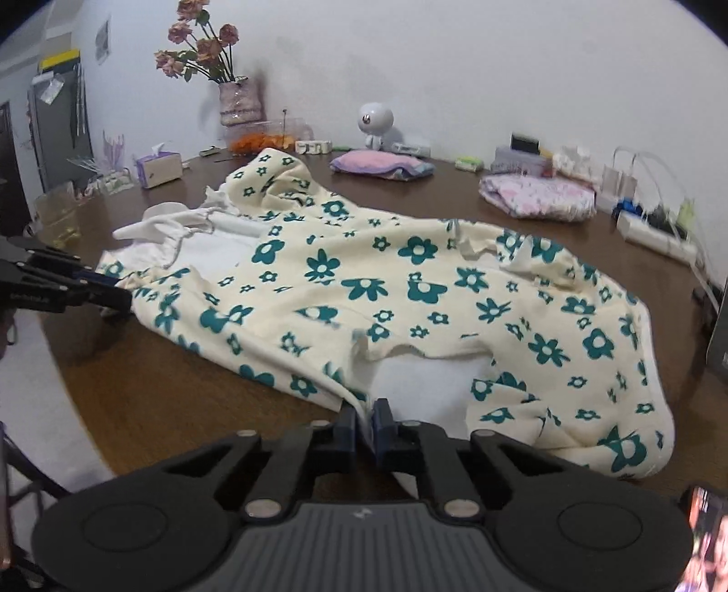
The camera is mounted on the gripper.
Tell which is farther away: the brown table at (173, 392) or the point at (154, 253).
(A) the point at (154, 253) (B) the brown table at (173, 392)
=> A
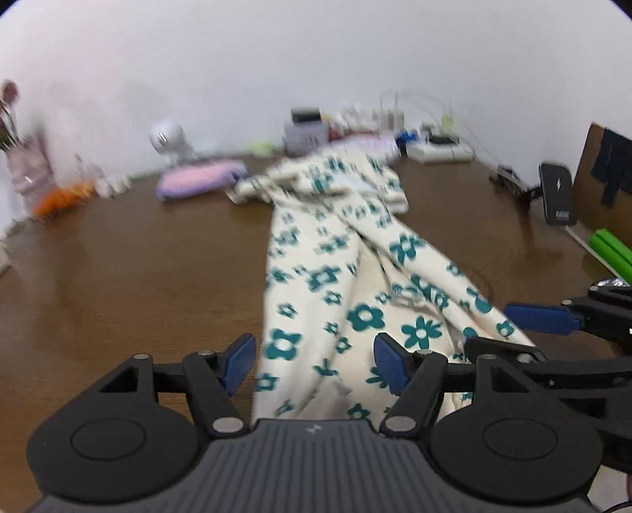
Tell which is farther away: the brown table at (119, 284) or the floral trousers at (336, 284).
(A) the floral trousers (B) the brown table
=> B
